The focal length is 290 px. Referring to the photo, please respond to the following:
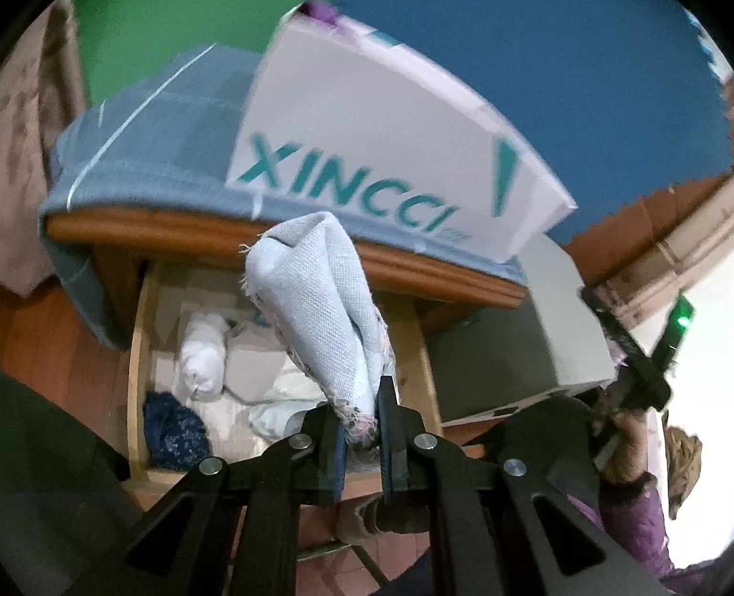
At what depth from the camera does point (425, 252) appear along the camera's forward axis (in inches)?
9.23

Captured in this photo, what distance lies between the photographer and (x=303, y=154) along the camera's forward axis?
0.161 meters

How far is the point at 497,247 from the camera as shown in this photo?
0.869 feet

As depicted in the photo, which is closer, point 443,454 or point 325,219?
point 443,454

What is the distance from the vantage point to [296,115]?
13.7 centimetres

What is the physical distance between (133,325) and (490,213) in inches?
16.40

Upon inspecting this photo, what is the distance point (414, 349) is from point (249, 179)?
12.66 inches

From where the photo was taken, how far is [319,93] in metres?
0.127

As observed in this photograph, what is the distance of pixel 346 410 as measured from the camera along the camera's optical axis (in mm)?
91

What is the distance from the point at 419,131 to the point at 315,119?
61 millimetres

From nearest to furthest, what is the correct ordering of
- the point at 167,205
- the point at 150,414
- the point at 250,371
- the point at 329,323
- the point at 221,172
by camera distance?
the point at 329,323 → the point at 167,205 → the point at 221,172 → the point at 150,414 → the point at 250,371

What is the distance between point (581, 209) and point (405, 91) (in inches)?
35.17

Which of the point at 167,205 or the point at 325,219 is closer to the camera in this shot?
the point at 325,219

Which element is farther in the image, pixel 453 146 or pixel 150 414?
pixel 150 414

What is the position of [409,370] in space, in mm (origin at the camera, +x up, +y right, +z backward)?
(-104, 62, -413)

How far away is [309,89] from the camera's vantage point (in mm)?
123

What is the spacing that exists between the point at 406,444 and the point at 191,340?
0.278 metres

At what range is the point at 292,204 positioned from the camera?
7.29 inches

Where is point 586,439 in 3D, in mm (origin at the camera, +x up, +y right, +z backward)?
(-171, 274, -255)

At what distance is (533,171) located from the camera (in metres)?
0.183

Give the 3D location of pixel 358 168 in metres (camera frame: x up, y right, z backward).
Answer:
(0.084, -0.005, -0.177)

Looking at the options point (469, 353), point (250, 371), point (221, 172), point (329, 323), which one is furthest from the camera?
point (469, 353)

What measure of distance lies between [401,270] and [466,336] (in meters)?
0.334
